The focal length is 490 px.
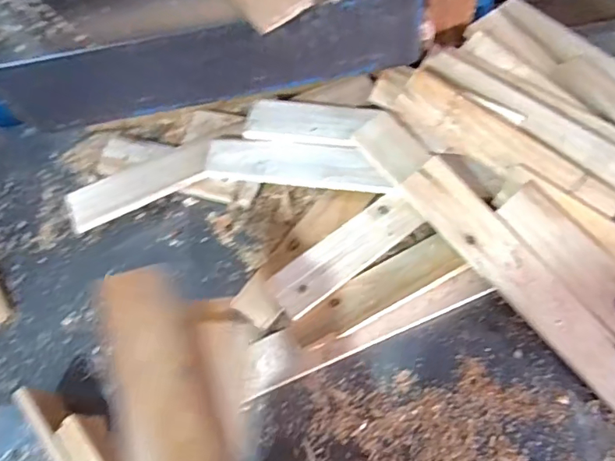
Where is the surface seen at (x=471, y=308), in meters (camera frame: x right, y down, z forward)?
(0.232, 0.110, 0.654)

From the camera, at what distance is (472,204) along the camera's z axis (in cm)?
64.2

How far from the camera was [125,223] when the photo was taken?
0.799 meters

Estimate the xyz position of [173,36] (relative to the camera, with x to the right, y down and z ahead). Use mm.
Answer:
(-147, -220, 601)

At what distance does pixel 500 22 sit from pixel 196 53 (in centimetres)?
49.0

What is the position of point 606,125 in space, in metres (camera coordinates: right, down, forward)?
(0.431, -0.150, 0.662)

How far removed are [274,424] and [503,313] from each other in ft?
1.127

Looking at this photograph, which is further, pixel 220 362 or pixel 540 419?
pixel 540 419

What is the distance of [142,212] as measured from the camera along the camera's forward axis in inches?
31.61

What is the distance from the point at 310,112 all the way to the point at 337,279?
26.6 centimetres

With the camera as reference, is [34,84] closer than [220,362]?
No

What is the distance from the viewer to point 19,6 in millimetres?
649

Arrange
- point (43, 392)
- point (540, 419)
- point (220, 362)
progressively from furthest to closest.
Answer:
1. point (43, 392)
2. point (540, 419)
3. point (220, 362)

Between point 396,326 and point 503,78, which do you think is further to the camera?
point 503,78

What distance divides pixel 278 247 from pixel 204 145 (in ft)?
0.671

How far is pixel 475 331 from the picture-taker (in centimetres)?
64.0

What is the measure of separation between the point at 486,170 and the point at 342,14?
11.37 inches

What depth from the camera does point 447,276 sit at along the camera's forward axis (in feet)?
2.192

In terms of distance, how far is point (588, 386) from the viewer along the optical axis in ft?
1.902

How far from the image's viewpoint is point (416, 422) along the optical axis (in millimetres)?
607

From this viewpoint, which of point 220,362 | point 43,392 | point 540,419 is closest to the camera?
point 220,362

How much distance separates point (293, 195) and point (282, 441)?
359 mm

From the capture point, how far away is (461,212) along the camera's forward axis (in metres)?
0.644
